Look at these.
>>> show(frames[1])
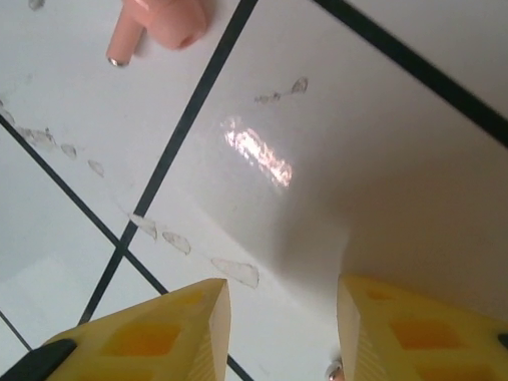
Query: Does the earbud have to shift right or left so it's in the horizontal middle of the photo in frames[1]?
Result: right
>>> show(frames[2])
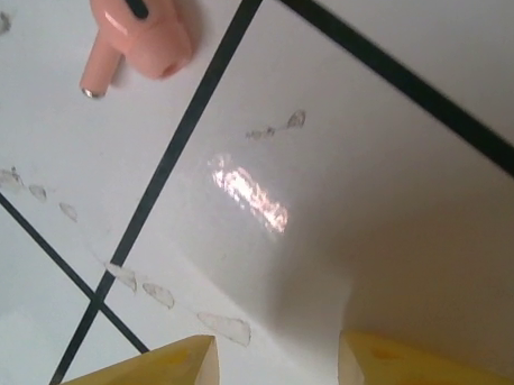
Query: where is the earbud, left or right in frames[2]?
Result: left
